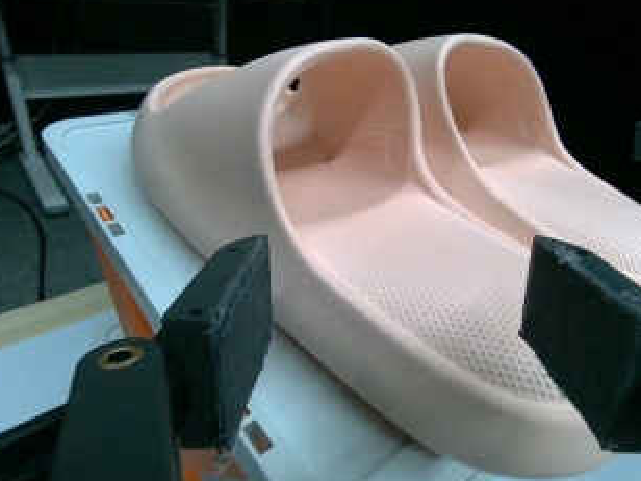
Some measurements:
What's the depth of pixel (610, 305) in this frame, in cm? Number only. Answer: 6.8
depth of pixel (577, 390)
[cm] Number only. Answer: 7.6
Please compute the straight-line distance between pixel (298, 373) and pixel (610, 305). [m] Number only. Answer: 0.098
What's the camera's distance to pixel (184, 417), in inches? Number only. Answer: 2.9
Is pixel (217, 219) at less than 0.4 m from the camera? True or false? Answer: true
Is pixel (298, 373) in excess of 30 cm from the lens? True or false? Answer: false
